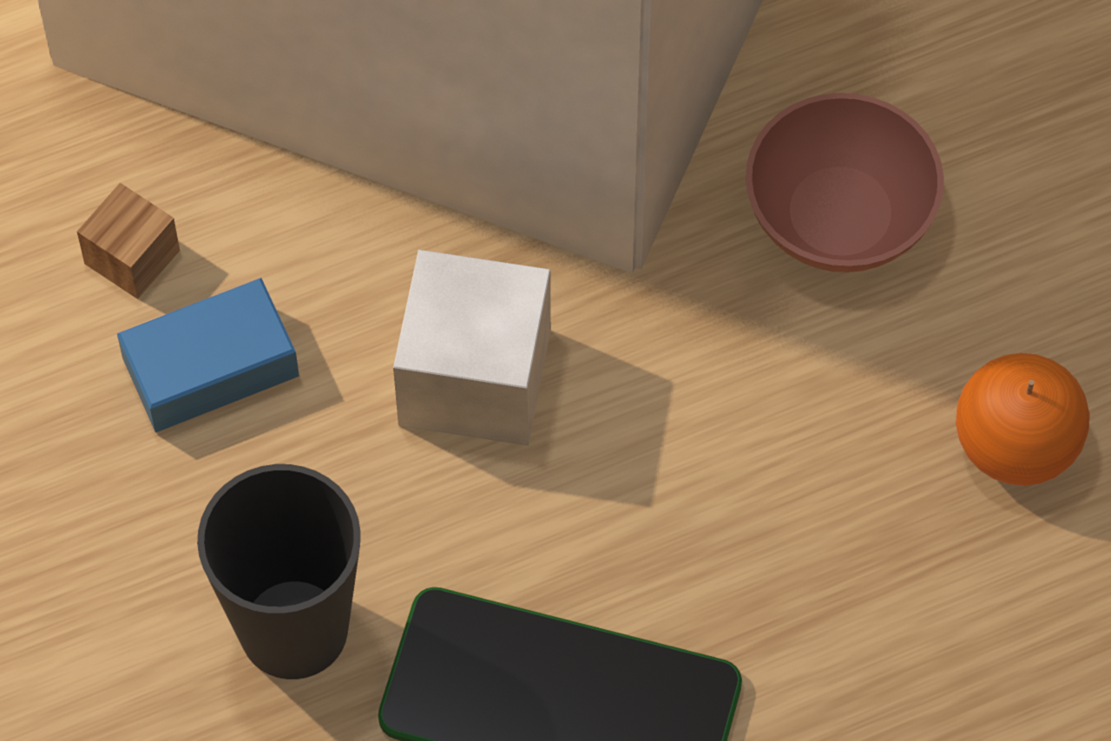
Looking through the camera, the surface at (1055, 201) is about 1.88 m away.
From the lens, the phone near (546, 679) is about 1.76 m away.
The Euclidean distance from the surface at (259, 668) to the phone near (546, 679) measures 0.13 m.
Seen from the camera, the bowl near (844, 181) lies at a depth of 1.88 m.
